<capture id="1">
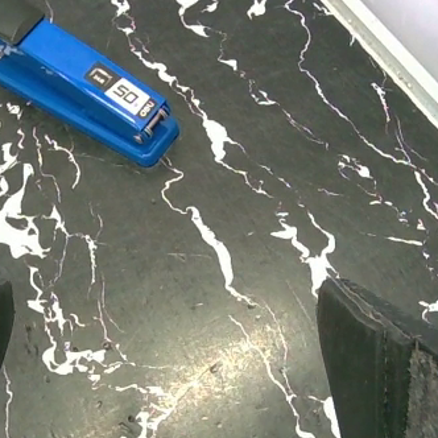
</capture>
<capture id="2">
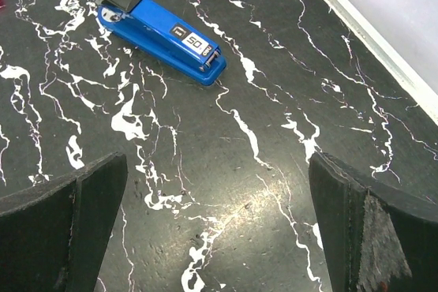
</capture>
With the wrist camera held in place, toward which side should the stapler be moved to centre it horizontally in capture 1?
Right.
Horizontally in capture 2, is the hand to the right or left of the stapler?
Right.
